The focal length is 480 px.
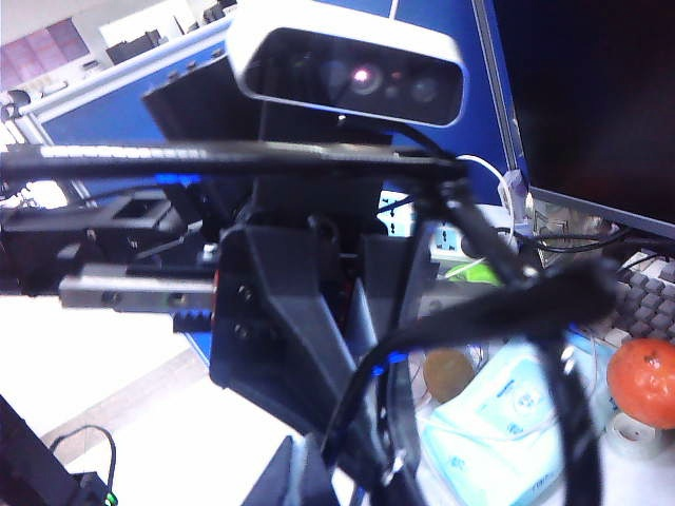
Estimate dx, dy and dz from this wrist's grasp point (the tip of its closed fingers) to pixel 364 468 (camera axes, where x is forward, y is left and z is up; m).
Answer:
(0.013, -0.014, -0.012)

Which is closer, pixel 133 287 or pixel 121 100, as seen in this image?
pixel 133 287

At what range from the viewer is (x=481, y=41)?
0.620 metres

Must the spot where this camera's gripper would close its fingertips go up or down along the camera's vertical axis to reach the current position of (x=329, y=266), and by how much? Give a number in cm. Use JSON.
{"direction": "up", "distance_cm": 3.2}

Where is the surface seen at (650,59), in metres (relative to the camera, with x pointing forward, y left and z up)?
(0.331, -0.211, 0.133)

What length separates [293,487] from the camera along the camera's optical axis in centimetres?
7.8

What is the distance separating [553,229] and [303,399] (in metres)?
0.537

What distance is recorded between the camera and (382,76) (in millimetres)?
142

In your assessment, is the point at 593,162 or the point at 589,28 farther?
the point at 593,162

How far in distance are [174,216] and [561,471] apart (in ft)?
1.386

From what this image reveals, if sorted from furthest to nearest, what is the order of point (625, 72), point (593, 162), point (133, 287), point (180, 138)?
point (593, 162) > point (625, 72) > point (180, 138) > point (133, 287)

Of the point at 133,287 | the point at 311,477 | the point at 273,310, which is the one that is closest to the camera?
the point at 311,477

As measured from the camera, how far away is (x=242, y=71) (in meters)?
0.137

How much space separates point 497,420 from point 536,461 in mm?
51

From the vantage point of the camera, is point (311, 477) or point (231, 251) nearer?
point (311, 477)

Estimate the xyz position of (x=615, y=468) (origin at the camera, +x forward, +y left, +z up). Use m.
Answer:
(0.440, -0.249, -0.199)

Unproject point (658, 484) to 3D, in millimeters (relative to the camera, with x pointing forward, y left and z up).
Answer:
(415, -274, -203)

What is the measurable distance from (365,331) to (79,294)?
0.099m

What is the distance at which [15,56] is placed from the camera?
13.524ft

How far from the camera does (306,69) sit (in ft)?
0.457

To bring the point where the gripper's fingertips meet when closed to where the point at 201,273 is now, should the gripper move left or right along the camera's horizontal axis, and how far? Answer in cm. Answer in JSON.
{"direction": "left", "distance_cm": 4.2}

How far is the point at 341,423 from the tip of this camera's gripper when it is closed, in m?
0.017

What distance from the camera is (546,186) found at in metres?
0.508

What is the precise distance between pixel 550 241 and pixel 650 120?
0.254 m

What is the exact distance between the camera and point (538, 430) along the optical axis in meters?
0.455

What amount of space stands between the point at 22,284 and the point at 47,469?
0.288m

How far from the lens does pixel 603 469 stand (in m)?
0.443
